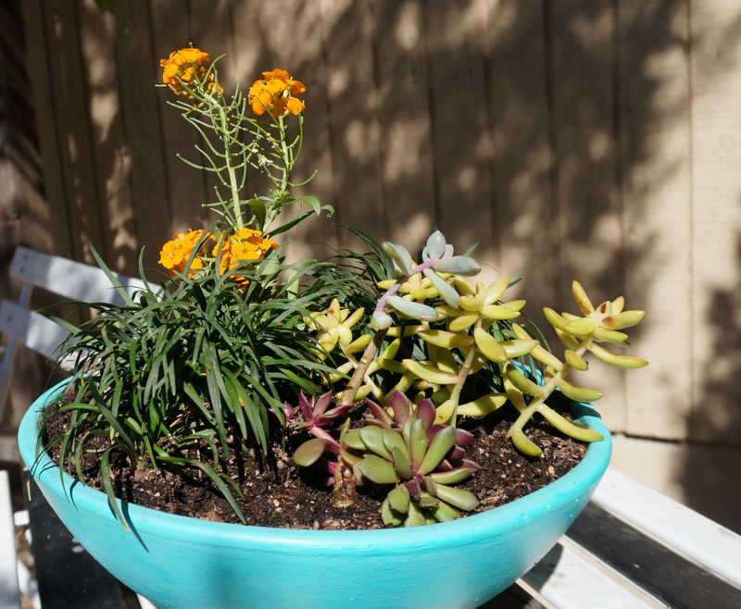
Of the grass-like foliage and the planter rim, the one sitting further away is the grass-like foliage.
Based on the photo, the length of the grass-like foliage is estimated at 23.1 cm.
Measured from the camera, the farther of the turquoise ceramic planter and the orange flower cluster near (226, 245) is the orange flower cluster.
